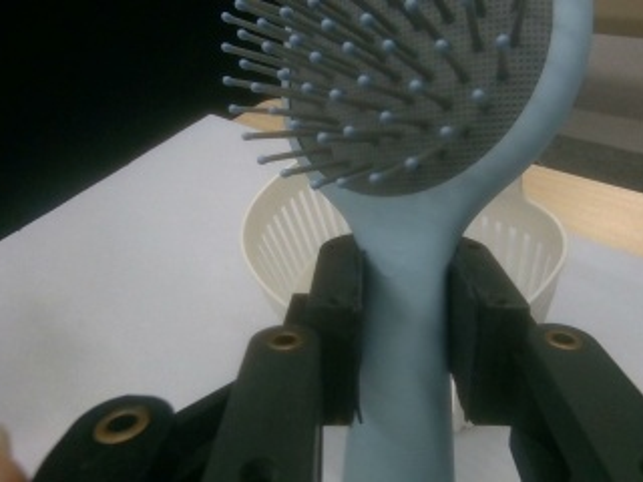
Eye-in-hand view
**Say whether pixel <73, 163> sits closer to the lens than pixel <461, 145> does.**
No

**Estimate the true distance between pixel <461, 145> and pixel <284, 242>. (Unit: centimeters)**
20 cm

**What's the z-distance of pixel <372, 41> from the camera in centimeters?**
8 cm

